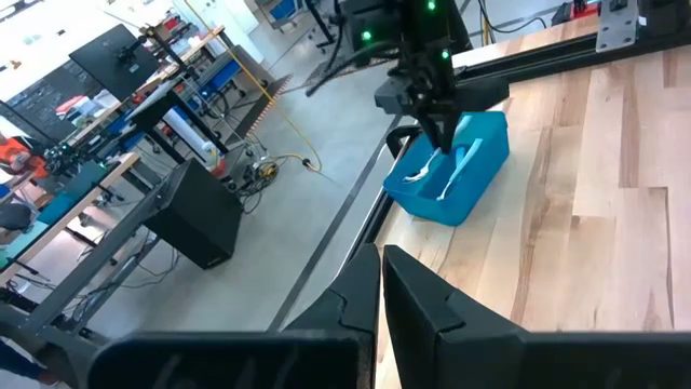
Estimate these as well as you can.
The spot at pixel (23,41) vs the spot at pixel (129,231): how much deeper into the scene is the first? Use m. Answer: 1.27 meters
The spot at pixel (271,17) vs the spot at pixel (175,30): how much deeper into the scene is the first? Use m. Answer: 1.24 meters
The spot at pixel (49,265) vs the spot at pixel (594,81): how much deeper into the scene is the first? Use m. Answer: 2.29 meters
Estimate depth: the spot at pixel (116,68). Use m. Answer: 2.63 meters
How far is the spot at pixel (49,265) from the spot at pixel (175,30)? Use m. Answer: 3.17 meters
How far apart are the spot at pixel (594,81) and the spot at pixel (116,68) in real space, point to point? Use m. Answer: 3.10 meters
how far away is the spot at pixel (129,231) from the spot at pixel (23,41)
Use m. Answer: 2.94 meters
